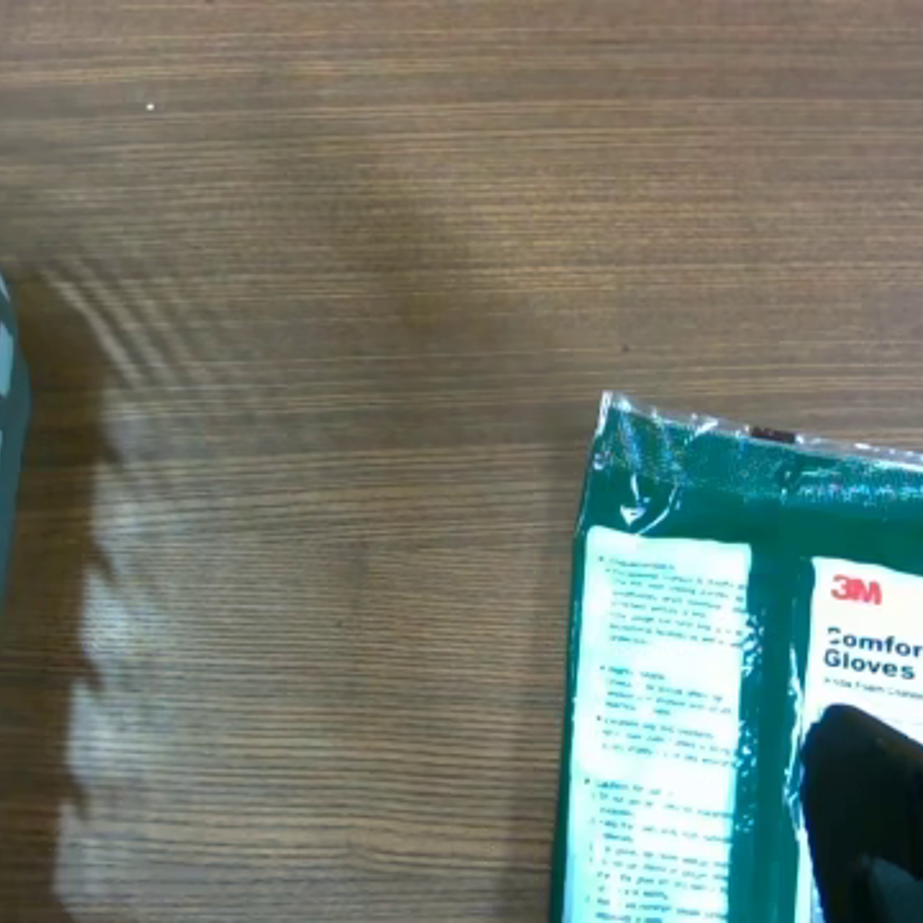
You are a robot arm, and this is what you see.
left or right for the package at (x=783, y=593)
I'm going with right.
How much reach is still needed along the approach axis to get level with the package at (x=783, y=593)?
Around 14.5 cm forward.
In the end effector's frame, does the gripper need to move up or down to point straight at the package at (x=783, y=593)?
Move the gripper down.
